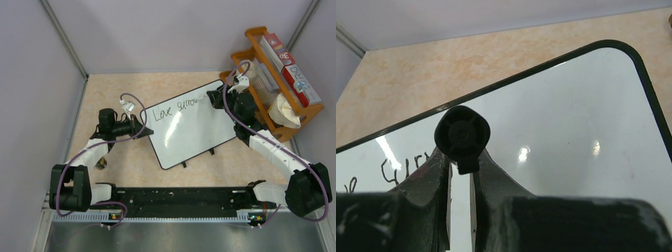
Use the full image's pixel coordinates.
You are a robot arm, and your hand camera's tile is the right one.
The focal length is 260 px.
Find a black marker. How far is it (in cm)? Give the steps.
Pixel: (463, 134)
Edge pixels: (435, 130), (484, 147)
Apparent size = √((484 − 435)² + (147 − 130)²) = 52 px
Actual size ≈ 1.7 cm
Depth = focal length × actual size / apparent size = 260 × 1.7 / 52 = 8.5 cm
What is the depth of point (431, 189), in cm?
7.8
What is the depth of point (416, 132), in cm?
24.0
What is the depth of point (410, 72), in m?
0.675
